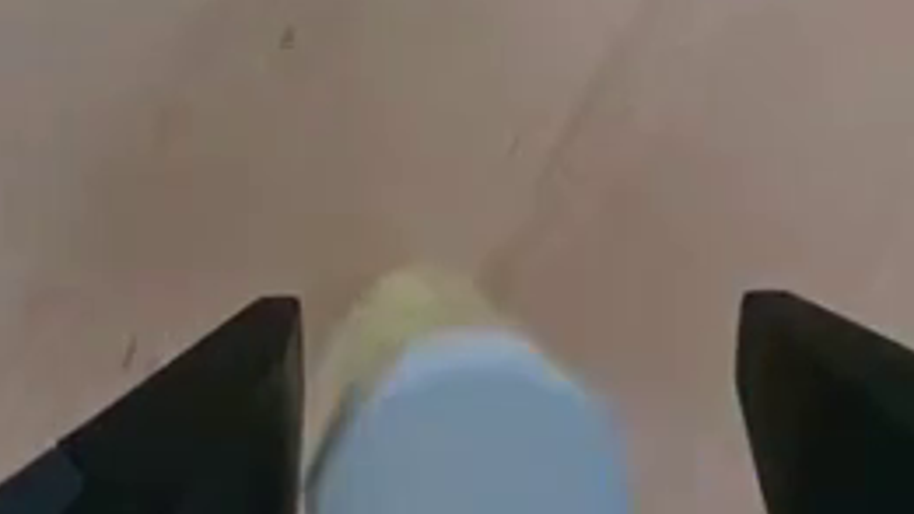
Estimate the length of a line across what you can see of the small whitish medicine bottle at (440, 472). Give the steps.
True size ≈ 2.5 cm
Edges: (309, 472), (625, 472)
Apparent size = 625 − 309 = 316 px
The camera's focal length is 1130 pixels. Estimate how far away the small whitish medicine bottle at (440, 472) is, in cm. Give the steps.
Distance from the camera = focal length × true size / apparent size = 1130 × 2.5 / 316 = 8.9 cm
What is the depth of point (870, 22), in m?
0.15
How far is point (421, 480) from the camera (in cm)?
8.8
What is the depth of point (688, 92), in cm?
15.2
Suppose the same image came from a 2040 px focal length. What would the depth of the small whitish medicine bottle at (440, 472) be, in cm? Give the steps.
Distance from the camera = focal length × true size / apparent size = 2040 × 2.5 / 316 = 16.1 cm
